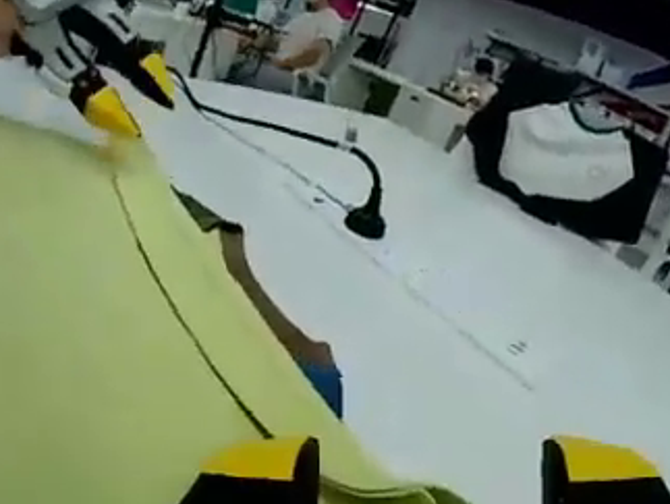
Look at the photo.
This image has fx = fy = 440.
black-and-white shirt pixel:
(x=561, y=154)
the garment seen at (x=61, y=328) range from camera (mm):
168
